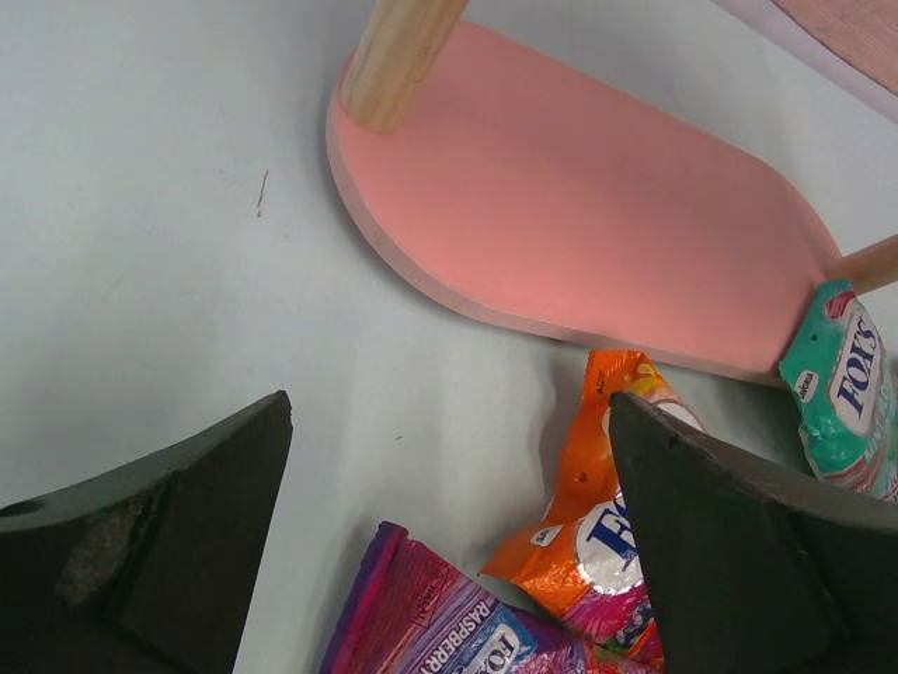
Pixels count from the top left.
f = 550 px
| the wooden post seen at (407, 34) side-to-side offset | 15 mm left. |
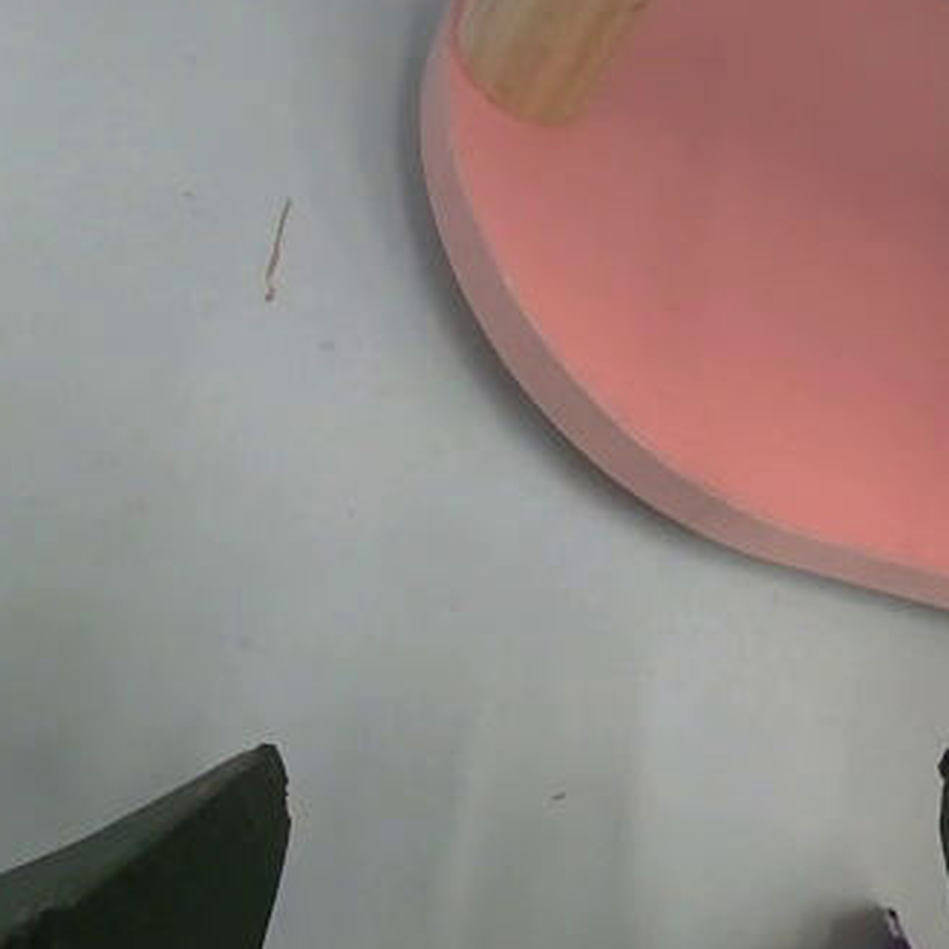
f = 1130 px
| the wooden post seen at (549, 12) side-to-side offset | 11 mm left. |
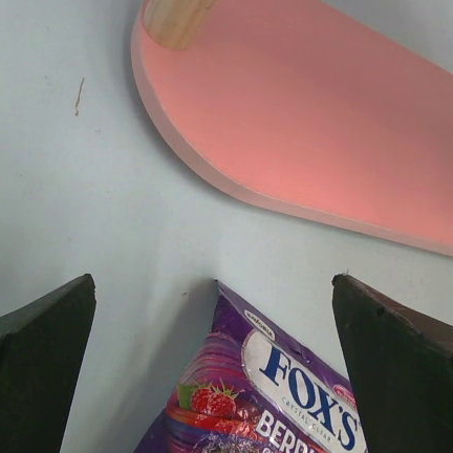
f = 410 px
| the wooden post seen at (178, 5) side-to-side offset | 17 mm left. |
